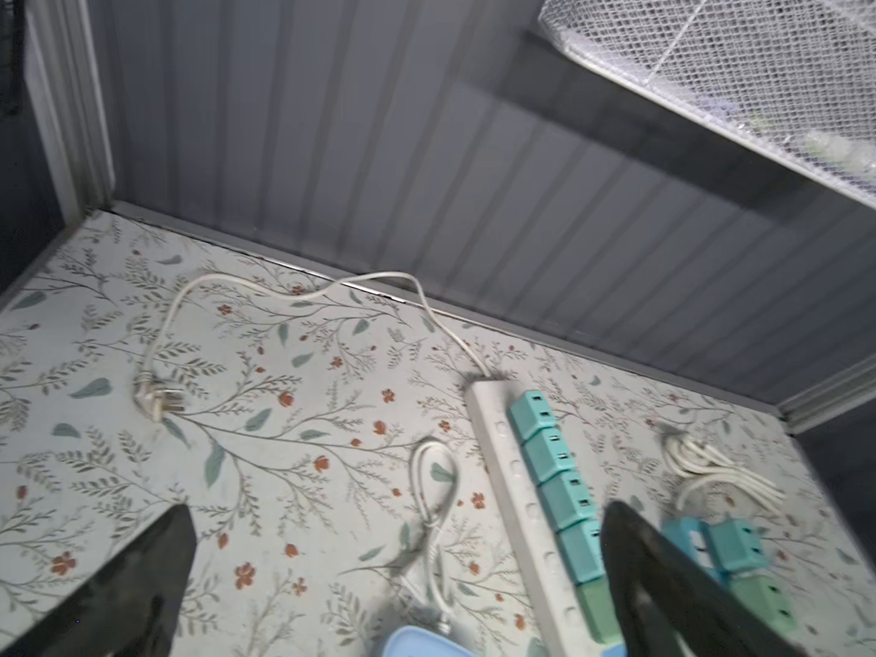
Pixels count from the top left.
> In order to align with the teal socket block seen at (x=568, y=503), should the arm translate left or right?
[A] left
[B] right
B
> How big is the sideways gap from the hand to the white power strip, and which way?
[A] 15 cm right
[B] 15 cm left
A
